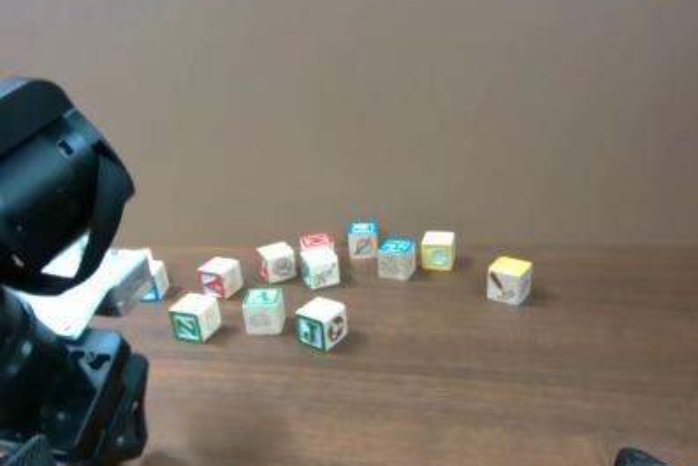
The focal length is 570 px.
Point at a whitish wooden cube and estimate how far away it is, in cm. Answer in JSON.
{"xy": [320, 317], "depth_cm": 45.6}
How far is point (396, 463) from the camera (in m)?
0.346
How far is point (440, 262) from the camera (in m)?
0.572
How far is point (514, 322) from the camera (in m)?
0.476
